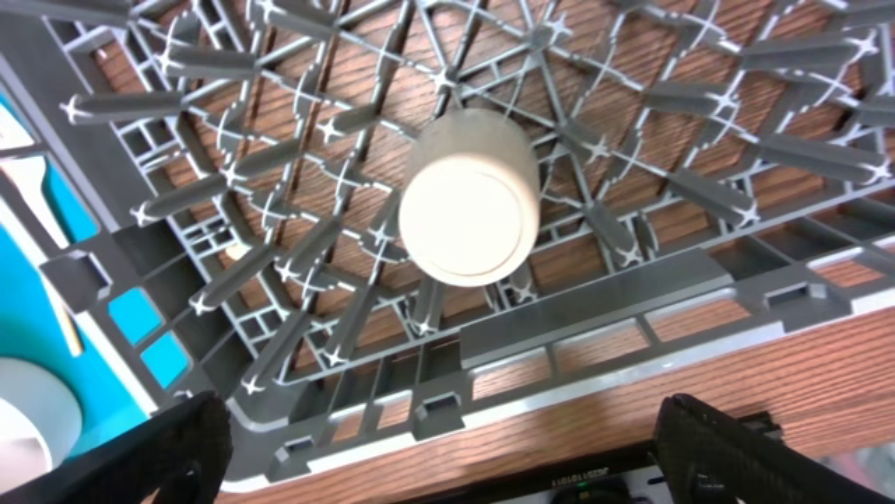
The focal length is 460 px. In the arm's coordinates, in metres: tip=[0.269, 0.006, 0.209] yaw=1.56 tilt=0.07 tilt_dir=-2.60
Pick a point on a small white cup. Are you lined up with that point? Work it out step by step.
Small white cup: pixel (467, 216)
Spot straight below the gripper: (453, 250)
Gap right in the image: about 0.005 m
Gap up in the image: about 0.015 m
Image right, in the arm's axes = (cos(yaw), sin(yaw)) = (cos(1.56), sin(1.56)) = (0.011, 1.000)
Image up, in the arm's axes = (-sin(yaw), cos(yaw)) = (-1.000, 0.011)
Move = gap right * image right + gap up * image up = 0.005 * (0.011, 1.000) + 0.015 * (-1.000, 0.011) = (-0.015, 0.005) m
New position = tip + move = (0.269, 0.006) + (-0.015, 0.005) = (0.254, 0.011) m
Length of the move = sqrt((-0.015)^2 + 0.005^2) = 0.016 m
Lined up (within 0.02 m)? 0.016 < 0.02, so yes
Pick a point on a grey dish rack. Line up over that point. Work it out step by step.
Grey dish rack: pixel (753, 266)
Spot straight below the gripper: (453, 250)
Gap right in the image: about 0.167 m
Gap up in the image: about -0.033 m
Image right, in the arm's axes = (cos(yaw), sin(yaw)) = (cos(1.56), sin(1.56)) = (0.011, 1.000)
Image up, in the arm's axes = (-sin(yaw), cos(yaw)) = (-1.000, 0.011)
Move = gap right * image right + gap up * image up = 0.167 * (0.011, 1.000) + (-0.033) * (-1.000, 0.011) = (0.035, 0.167) m
New position = tip + move = (0.269, 0.006) + (0.035, 0.167) = (0.304, 0.173) m
Length of the move = sqrt(0.035^2 + 0.167^2) = 0.171 m
Lined up before the move (within 0.02 m)? 0.171 >= 0.02, so no
